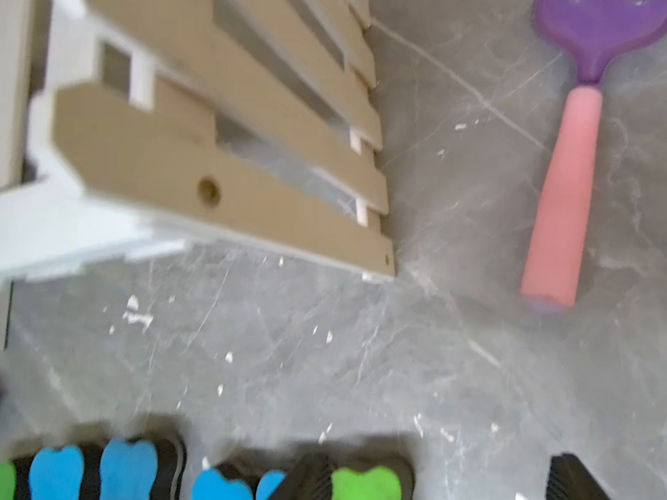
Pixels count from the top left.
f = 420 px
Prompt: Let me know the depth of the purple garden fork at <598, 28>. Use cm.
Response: Roughly 19 cm.

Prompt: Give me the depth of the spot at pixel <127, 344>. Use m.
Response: The depth is 0.31 m.

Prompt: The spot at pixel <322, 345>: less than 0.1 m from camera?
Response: Nope.

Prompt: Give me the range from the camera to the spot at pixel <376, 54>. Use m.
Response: Around 0.26 m.

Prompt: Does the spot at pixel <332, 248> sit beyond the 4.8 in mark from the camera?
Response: Yep.

